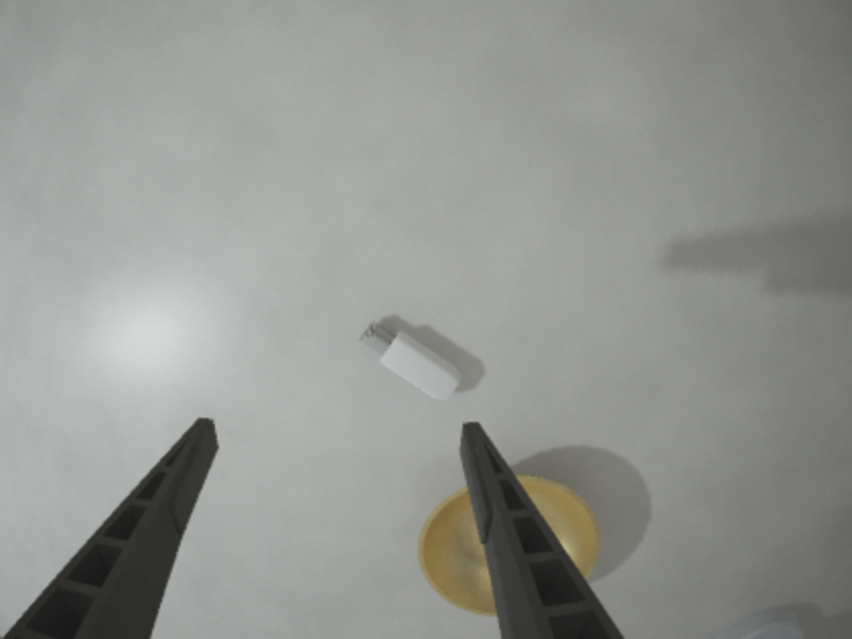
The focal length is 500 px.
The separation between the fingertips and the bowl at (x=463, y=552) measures 18.0cm.
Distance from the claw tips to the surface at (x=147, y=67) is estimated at 27.0cm.
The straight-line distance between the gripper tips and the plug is 11.1cm.
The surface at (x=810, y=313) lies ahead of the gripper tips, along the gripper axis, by 6.9cm.
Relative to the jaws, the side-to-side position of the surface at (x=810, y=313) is 26.4cm to the right.
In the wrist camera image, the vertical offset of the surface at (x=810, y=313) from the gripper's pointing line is 0.8cm up.
